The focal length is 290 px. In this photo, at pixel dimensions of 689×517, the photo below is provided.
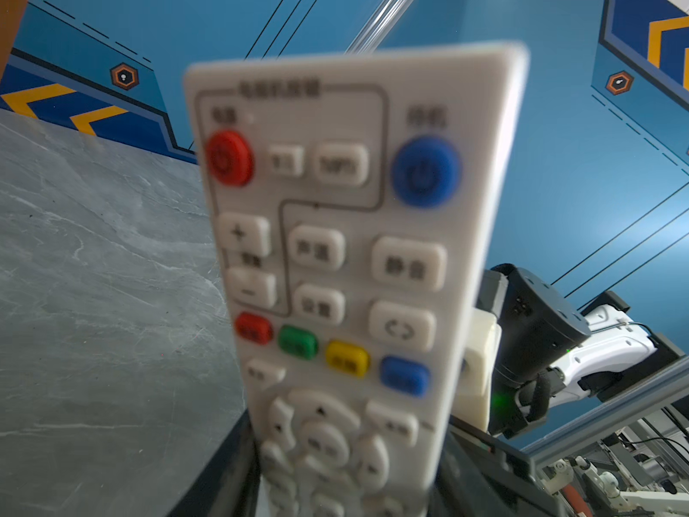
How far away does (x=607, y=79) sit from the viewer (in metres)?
0.62

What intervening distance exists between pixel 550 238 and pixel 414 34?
1.959 ft

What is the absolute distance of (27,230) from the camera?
1.088 ft

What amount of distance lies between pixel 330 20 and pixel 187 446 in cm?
83.6

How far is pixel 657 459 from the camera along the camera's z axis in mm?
782

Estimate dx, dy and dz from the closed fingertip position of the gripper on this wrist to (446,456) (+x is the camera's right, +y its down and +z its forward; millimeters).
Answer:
(28, -4, -22)

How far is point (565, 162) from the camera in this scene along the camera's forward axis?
2.154 feet

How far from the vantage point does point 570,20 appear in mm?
639

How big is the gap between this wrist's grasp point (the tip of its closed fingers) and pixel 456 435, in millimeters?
72

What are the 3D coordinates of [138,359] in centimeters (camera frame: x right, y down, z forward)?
(-24.0, 11.0, 33.5)

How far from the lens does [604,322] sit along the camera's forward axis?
0.37 metres

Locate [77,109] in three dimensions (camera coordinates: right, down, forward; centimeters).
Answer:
(-46.7, -24.4, 49.4)

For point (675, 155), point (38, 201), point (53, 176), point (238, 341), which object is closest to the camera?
point (238, 341)

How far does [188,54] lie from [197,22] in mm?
57

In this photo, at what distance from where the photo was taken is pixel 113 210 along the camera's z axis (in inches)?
17.42

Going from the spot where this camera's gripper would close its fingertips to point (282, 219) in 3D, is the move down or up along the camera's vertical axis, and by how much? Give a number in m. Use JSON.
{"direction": "up", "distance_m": 0.055}

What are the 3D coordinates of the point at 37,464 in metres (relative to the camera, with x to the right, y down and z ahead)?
(-0.246, 0.154, 0.230)

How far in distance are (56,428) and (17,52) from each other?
0.49 metres

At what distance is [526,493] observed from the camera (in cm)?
12.6

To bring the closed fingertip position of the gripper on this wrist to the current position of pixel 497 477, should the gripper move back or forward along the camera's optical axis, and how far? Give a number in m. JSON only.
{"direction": "forward", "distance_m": 0.034}

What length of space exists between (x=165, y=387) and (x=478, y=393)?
1.145 feet

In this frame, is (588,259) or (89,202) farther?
(588,259)

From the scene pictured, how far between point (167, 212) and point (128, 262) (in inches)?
6.02

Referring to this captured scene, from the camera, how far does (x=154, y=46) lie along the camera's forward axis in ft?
1.66

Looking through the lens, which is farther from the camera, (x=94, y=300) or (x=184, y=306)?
(x=184, y=306)

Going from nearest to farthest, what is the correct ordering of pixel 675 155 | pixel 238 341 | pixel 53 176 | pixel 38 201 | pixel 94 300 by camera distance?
pixel 238 341 → pixel 94 300 → pixel 38 201 → pixel 53 176 → pixel 675 155

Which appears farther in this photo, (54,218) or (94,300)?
(54,218)
